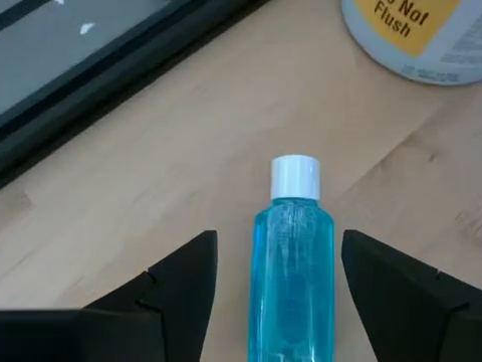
Q: How far in the gripper's pointing direction does the small blue white-capped tube near <293, 272> lie beyond the fingertips? Tell me briefly.
A: About 1.3 cm.
Q: what correction lines the end effector up with the small blue white-capped tube near <293, 272>? horizontal and vertical
Answer in a sentence.
A: Go 0.8 cm to the right and 2.2 cm down.
